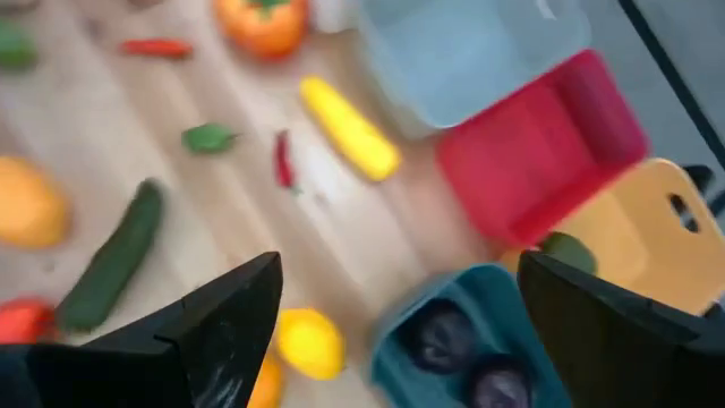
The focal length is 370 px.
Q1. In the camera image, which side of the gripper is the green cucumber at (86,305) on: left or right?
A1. Left.

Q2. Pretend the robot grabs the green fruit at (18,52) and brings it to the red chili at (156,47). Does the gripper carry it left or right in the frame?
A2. Right.

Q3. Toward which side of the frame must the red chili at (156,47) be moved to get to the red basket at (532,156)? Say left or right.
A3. Right.

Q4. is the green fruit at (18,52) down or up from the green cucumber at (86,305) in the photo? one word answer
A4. Up.

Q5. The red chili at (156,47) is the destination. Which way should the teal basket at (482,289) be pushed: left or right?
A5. Left.

